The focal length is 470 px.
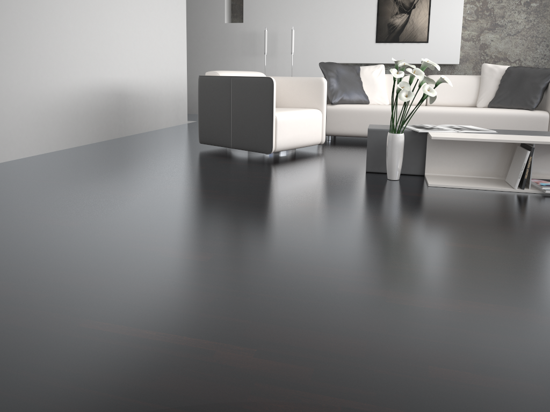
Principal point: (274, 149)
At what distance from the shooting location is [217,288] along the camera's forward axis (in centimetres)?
151

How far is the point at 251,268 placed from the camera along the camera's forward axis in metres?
1.67

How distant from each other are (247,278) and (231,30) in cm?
646

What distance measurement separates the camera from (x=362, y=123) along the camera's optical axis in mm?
4802

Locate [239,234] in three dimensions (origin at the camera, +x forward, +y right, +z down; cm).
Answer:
(201, -15, 36)

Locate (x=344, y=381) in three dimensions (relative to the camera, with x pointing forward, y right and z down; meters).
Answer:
(1.06, 0.15, 0.52)

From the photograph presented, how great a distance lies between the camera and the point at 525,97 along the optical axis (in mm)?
4575

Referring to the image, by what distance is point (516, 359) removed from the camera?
1.15 meters

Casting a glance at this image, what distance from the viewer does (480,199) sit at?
8.76 feet

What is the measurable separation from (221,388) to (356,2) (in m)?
6.69

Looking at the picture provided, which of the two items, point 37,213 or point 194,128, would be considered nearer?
point 37,213

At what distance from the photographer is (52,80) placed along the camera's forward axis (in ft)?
13.0

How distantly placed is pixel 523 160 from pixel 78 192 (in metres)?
2.61

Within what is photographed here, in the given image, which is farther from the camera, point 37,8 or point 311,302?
point 37,8

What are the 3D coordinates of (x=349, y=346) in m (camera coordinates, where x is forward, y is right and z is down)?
(1.20, 0.19, 0.50)

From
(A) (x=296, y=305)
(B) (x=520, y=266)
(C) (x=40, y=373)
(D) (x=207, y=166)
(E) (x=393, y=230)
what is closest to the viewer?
(C) (x=40, y=373)

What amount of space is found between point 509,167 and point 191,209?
210 cm

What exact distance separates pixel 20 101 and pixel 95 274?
8.45 feet

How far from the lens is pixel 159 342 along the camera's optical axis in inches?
47.2

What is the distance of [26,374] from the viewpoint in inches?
41.9

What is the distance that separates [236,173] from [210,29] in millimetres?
4932

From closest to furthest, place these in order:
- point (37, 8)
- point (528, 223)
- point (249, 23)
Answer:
point (528, 223)
point (37, 8)
point (249, 23)

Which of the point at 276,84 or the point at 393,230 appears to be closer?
the point at 393,230
